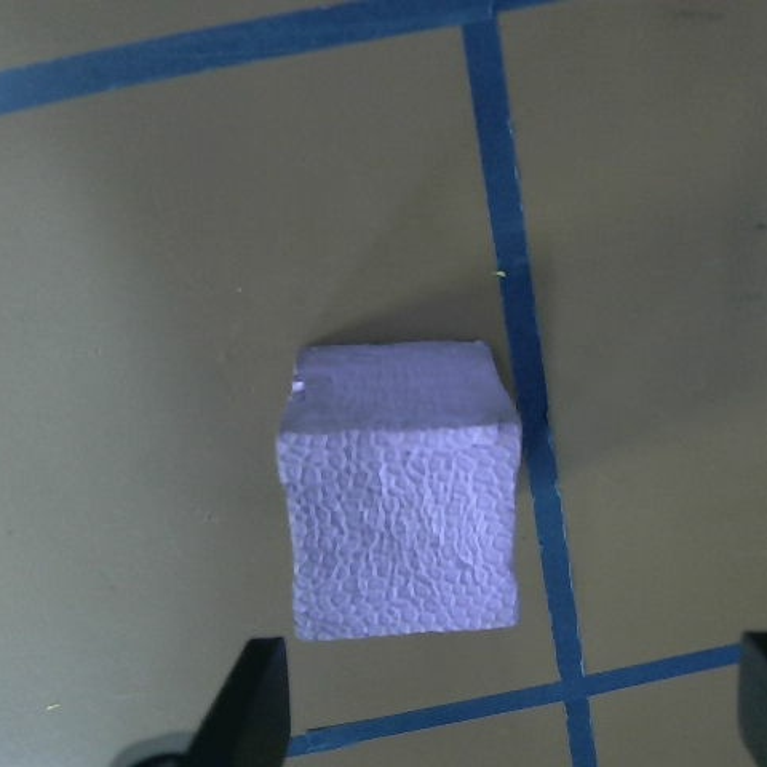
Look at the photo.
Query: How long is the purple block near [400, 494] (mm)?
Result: That's around 83 millimeters.
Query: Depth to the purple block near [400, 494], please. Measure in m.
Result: Maybe 0.177 meters.
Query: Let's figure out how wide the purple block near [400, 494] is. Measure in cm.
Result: 5.5 centimeters
